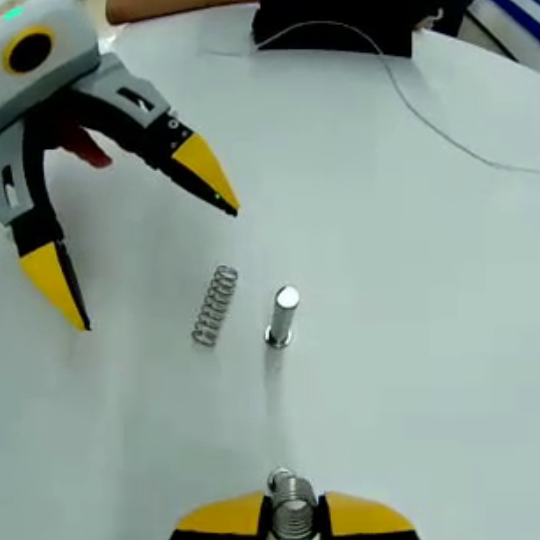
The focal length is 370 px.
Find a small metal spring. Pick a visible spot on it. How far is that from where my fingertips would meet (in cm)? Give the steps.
Where the fingertips would meet: pixel (306, 488), depth: about 12.5 cm
Small metal spring: pixel (224, 282), depth: about 23.9 cm
Ahead = object depth - fingertip depth = 23.9 - 12.5 = 11.4 cm
Right of the fingertips: about -5.0 cm
Down from the fingertips: about -8.6 cm
Distance = sqrt(ahead^2 + right^2 + down^2) = sqrt(11.4^2 + (-5.0)^2 + (-8.6)^2) = 15.1 cm
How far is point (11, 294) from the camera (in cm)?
22.2
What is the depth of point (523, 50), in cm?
207.0
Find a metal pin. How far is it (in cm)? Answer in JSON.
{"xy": [278, 335], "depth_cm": 22.0}
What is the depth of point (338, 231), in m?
0.277
